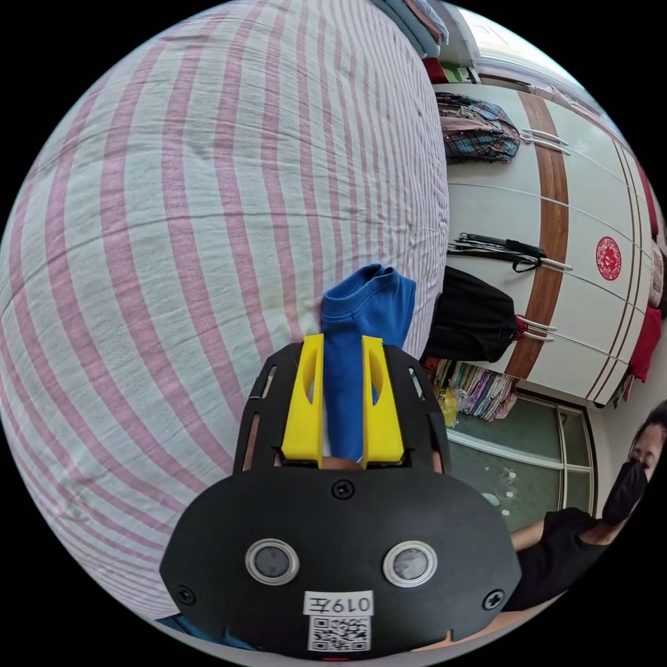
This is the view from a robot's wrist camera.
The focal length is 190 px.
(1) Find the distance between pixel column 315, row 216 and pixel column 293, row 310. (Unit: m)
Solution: approximately 0.096 m
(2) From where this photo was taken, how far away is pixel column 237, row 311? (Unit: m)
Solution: approximately 0.131 m
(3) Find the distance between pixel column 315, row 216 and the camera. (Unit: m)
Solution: approximately 0.168 m
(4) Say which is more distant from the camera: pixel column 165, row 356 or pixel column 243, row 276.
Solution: pixel column 243, row 276
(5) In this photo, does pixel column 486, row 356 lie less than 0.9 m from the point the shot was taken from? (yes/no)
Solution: no
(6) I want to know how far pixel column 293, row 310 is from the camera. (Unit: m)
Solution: approximately 0.179 m
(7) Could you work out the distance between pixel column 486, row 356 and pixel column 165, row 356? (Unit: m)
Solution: approximately 1.884 m
